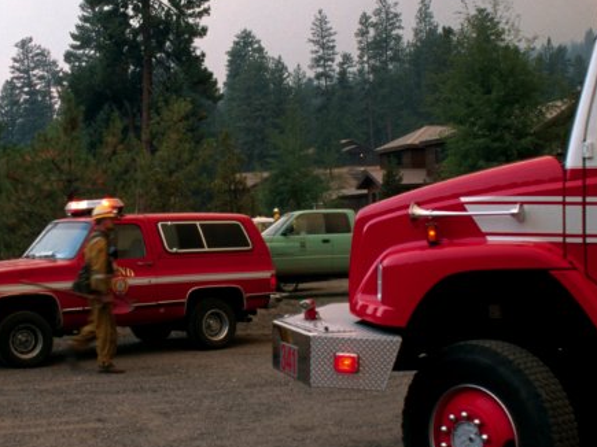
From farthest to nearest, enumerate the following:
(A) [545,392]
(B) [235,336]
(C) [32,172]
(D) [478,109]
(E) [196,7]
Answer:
(E) [196,7] > (D) [478,109] > (C) [32,172] > (B) [235,336] > (A) [545,392]

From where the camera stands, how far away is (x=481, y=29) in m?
41.1

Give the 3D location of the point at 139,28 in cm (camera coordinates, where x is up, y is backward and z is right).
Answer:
(1013, -4888, -824)

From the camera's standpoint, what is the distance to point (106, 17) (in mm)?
48544

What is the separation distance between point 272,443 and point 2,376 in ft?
16.8

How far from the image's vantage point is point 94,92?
157 ft

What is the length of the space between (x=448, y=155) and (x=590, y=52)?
1386 inches

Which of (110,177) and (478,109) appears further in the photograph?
(478,109)

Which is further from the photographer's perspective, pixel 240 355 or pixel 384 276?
pixel 240 355

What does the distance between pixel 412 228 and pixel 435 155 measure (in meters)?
57.8

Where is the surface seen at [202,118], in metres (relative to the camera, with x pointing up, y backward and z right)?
(4.78, -43.53, -4.38)

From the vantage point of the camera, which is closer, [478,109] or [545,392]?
[545,392]

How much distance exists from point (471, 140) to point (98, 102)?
19.9 meters

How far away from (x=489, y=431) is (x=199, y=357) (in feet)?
27.5

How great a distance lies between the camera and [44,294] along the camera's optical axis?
1266 cm

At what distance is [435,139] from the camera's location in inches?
2340

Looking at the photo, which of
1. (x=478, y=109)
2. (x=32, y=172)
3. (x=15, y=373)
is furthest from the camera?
(x=478, y=109)

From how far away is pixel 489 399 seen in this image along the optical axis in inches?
222

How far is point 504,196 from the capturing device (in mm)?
5713

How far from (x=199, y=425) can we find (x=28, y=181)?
13760mm

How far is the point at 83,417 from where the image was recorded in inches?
356

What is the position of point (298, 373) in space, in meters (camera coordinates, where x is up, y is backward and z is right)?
(-0.95, -6.26, -0.01)

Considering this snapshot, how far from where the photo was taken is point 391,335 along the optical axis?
6015 millimetres
